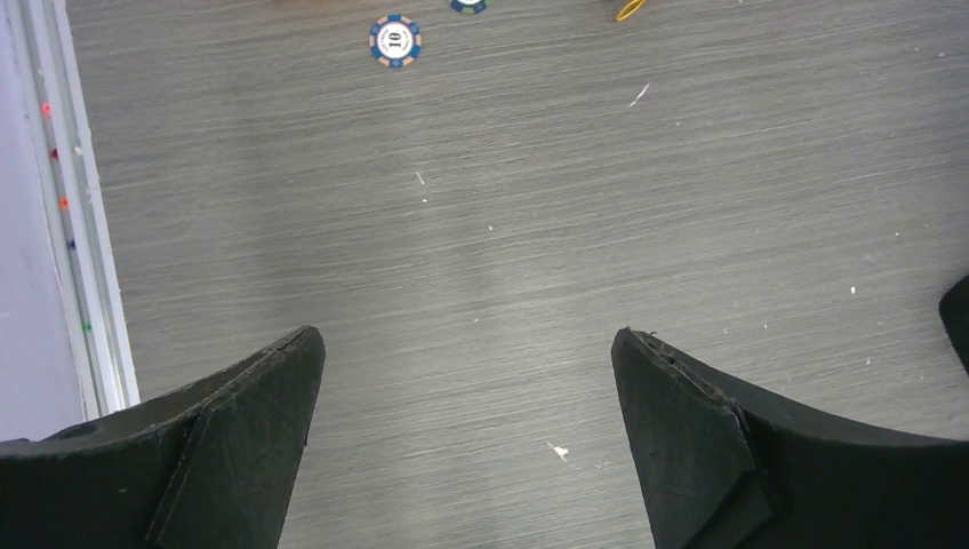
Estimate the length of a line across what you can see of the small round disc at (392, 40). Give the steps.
Real size ≈ 4.1 cm
Endpoints: (369, 40), (422, 40)
Size in the image = 422 − 369 = 53 px
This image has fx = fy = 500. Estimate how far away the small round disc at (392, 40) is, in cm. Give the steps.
Distance = focal length × real size / size in the image = 500 × 4.1 / 53 = 38.7 cm
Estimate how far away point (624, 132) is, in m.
0.395
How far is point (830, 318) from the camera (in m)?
0.409
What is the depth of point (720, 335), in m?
0.404
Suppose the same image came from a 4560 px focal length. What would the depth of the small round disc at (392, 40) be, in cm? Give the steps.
Distance = focal length × real size / size in the image = 4560 × 4.1 / 53 = 352.8 cm
